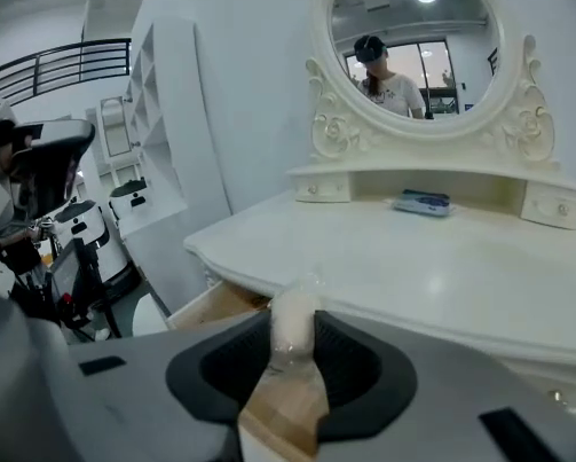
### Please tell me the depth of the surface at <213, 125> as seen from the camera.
About 812 mm.

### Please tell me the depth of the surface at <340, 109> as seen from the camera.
About 400 mm.

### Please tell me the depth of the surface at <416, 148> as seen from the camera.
About 336 mm.

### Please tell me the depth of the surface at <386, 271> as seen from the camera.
About 182 mm.

